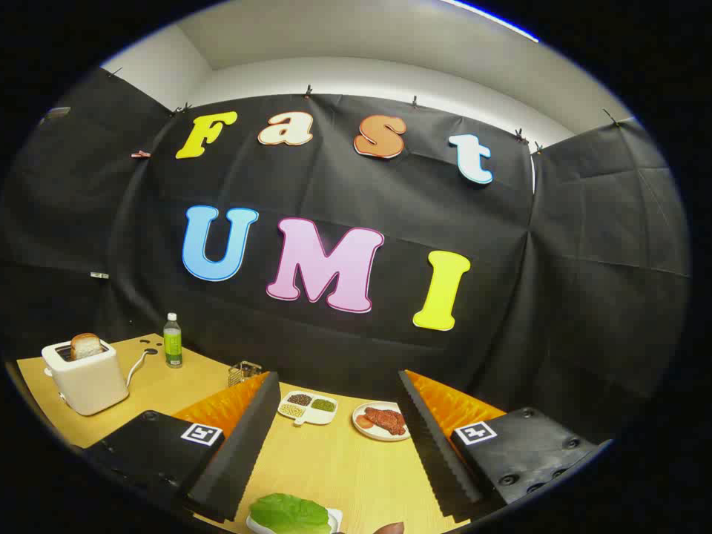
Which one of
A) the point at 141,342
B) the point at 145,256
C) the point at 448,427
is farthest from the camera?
the point at 145,256

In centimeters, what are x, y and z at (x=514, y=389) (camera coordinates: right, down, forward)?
(63.0, 53.6, 67.9)

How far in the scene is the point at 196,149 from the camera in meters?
0.794

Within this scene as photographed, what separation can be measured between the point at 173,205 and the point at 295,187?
0.560 m

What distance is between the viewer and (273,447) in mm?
360

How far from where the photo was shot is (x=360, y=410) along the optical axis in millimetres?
565

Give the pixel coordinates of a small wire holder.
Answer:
[243,371]

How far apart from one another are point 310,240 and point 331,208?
0.140 metres

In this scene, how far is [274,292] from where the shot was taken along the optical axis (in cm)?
76.7

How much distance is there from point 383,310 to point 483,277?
371 mm

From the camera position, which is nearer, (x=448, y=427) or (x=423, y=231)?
(x=448, y=427)

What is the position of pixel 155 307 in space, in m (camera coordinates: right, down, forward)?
(-0.873, 0.192, 0.779)

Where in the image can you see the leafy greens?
(290, 513)

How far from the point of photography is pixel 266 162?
2.580 feet

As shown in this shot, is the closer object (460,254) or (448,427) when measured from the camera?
(448,427)

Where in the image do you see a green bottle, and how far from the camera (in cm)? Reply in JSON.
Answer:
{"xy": [173, 340], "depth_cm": 58.1}

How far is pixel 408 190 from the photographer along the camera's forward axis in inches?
30.48

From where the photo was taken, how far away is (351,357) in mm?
756

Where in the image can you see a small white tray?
[332, 518]

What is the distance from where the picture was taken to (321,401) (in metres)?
0.592

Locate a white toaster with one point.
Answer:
(84, 378)

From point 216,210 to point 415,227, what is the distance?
0.716 meters
